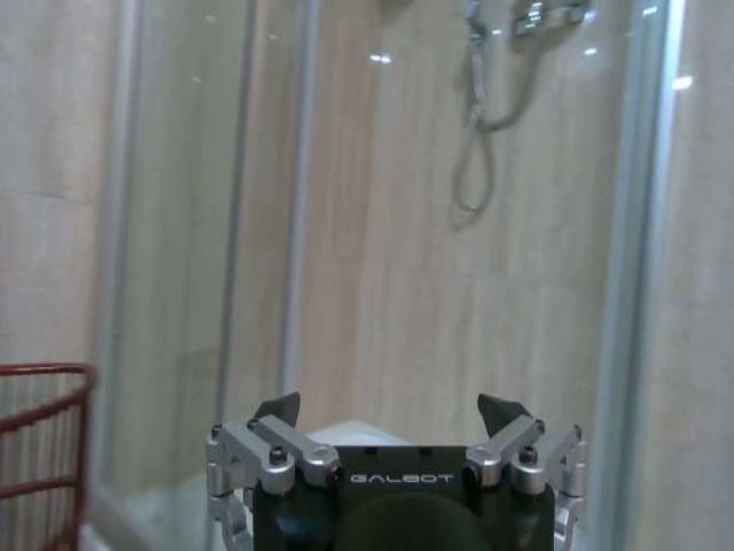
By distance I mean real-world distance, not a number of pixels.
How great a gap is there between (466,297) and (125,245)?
2.146 feet

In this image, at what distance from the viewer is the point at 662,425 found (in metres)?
0.565

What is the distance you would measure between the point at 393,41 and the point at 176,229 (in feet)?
1.871

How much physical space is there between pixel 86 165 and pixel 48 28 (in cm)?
17.6

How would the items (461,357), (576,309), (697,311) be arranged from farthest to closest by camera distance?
(461,357)
(576,309)
(697,311)

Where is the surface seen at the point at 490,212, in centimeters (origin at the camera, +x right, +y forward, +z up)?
(23.7, 74.1, 10.3)

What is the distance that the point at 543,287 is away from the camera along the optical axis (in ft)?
2.228

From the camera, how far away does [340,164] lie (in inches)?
32.82

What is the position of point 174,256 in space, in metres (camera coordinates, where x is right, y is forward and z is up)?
(-0.332, 0.627, 0.033)

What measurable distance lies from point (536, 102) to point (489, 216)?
0.176 m

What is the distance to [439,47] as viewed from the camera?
31.76 inches

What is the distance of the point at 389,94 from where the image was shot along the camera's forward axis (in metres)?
0.869

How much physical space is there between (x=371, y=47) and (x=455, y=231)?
0.382m

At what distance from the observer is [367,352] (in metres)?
0.887

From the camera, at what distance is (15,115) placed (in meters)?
0.616

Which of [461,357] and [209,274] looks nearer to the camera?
[209,274]

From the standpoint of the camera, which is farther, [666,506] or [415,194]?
[415,194]

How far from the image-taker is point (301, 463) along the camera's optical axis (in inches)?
5.40

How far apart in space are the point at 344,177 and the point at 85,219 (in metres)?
0.508

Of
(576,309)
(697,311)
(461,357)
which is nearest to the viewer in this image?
(697,311)

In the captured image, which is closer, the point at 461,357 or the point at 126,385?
the point at 126,385

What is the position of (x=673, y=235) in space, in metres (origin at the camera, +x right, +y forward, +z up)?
(0.458, 0.558, 0.052)

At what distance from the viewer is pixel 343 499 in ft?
0.434
